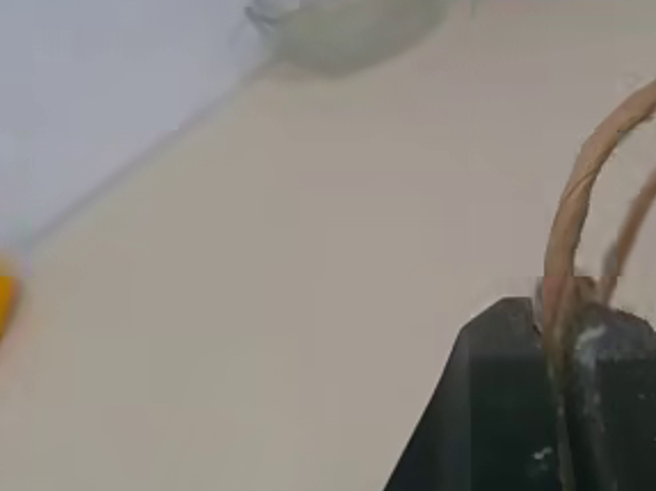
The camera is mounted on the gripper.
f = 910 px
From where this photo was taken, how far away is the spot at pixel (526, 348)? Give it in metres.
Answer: 0.078
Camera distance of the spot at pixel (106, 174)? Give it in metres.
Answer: 0.721
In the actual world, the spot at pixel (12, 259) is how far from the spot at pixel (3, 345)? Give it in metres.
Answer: 0.116
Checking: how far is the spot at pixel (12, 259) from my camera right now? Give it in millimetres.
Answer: 665
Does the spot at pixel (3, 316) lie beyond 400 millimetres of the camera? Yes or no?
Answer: yes
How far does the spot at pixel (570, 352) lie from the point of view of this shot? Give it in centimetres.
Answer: 7.6
